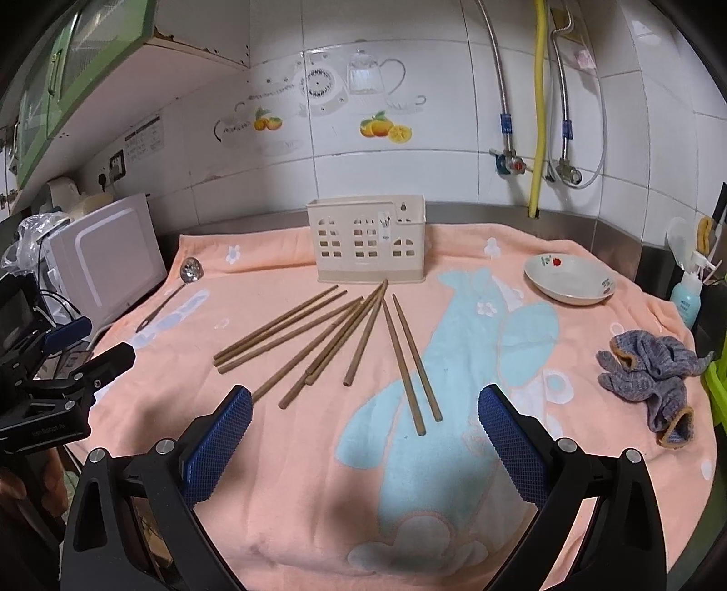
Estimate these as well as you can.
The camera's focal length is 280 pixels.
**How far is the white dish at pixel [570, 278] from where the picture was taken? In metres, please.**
0.42 m

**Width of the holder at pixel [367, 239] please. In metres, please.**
0.19 m

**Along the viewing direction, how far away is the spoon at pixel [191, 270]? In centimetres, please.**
58 cm

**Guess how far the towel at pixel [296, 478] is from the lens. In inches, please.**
8 in

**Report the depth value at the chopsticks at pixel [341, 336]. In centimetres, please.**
35 cm

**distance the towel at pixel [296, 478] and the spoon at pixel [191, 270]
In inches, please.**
22 in

